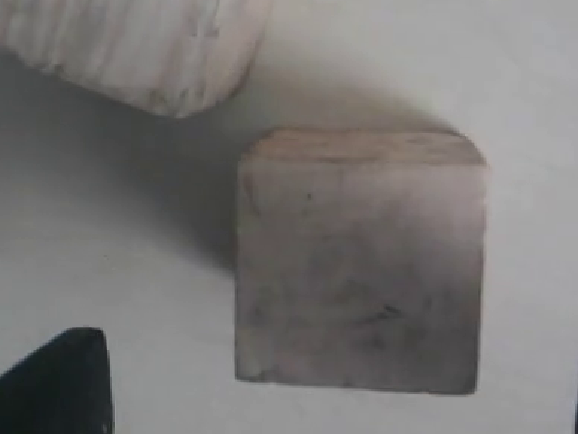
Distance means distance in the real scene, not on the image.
straight-line distance the spot at pixel x=301, y=46 to the spot at pixel x=404, y=121	0.026 m
the spot at pixel x=349, y=179/the spot at pixel x=404, y=121 farther from lens	The spot at pixel x=404, y=121
depth margin the spot at pixel x=301, y=46 over the spot at pixel x=434, y=382	0.034 m
